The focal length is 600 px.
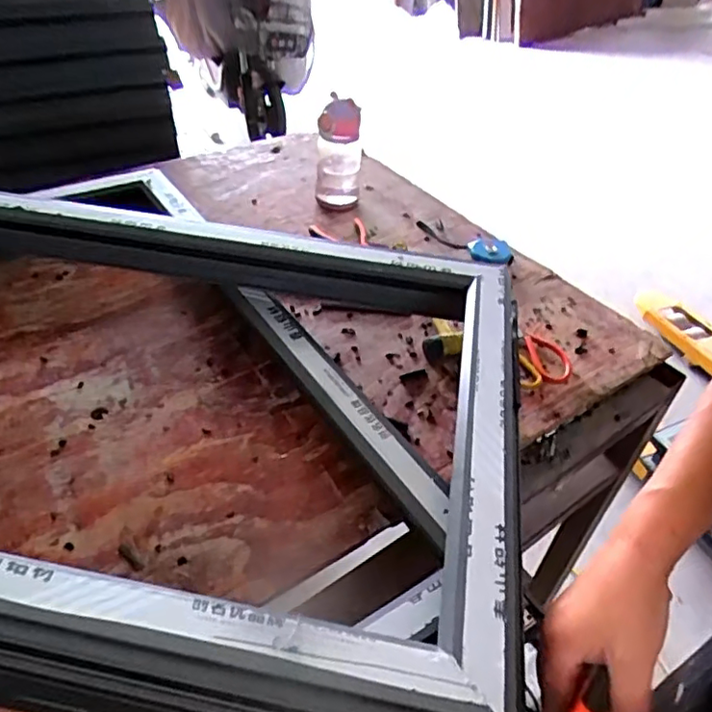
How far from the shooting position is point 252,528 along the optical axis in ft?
1.951

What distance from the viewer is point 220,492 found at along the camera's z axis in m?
0.625

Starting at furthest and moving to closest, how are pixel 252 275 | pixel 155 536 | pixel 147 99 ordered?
pixel 147 99, pixel 252 275, pixel 155 536

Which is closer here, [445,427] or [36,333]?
[445,427]

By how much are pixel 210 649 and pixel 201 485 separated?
0.278 meters

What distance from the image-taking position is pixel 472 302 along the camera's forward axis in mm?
644

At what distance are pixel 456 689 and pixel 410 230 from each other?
839mm

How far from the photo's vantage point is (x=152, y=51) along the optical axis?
1.564m

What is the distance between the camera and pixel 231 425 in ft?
2.284

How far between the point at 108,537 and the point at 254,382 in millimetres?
253

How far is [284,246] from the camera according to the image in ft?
2.324

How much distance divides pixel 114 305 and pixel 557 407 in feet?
2.041

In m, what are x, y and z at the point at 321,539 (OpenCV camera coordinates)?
(-0.034, 0.182, 0.593)

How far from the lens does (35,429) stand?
0.671 metres

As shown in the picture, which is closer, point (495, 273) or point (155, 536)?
point (155, 536)

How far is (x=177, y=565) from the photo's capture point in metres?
0.565

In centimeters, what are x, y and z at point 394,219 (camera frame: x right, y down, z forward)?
(7.1, -25.0, 109.4)

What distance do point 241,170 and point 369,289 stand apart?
578 millimetres

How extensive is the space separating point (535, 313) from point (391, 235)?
0.296 metres

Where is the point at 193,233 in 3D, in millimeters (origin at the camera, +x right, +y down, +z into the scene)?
(-191, -144, 703)

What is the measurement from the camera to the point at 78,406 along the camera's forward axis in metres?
0.701

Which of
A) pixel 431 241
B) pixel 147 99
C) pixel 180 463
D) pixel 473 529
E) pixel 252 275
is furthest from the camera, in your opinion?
pixel 147 99
